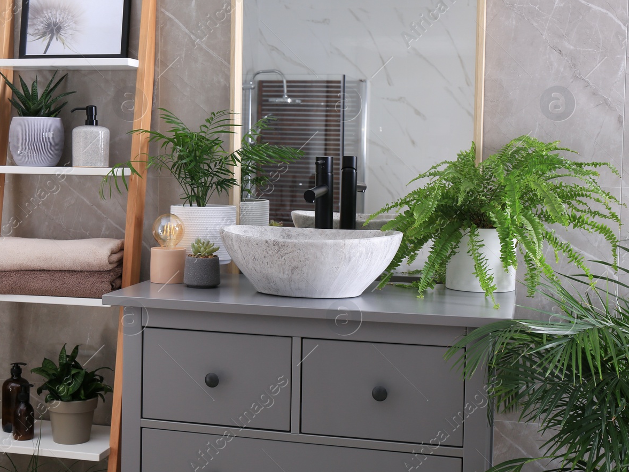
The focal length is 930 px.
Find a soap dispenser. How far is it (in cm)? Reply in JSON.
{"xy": [12, 395], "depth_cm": 236.4}
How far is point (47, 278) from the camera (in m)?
2.305
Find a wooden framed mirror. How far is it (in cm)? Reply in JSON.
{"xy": [359, 59], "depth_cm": 228.7}
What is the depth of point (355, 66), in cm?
228.9
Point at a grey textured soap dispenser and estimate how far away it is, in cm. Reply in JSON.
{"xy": [90, 142], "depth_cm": 235.2}
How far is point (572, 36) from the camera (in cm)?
222.6
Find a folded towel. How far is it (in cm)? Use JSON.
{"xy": [48, 283], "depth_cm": 230.1}
